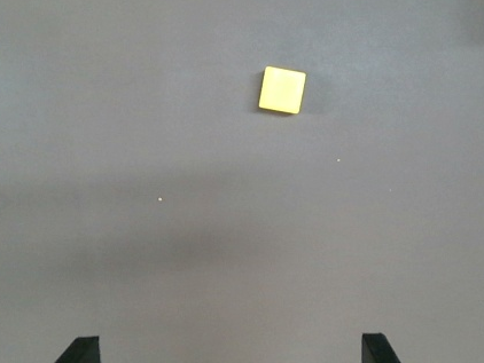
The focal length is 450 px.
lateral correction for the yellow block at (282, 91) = right
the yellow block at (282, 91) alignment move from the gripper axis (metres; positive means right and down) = (0.041, -0.125)
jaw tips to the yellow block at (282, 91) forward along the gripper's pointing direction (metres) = 0.391
